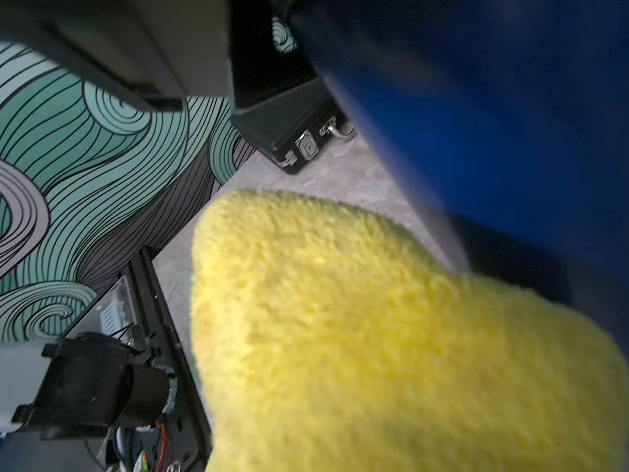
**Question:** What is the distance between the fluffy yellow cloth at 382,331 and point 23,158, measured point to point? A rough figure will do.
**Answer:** Roughly 60 centimetres in a straight line.

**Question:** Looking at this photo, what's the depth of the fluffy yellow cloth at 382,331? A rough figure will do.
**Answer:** Maybe 5 centimetres.

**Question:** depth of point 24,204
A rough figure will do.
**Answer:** That's 44 centimetres.

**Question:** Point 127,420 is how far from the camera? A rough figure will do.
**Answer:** Somewhere near 31 centimetres.

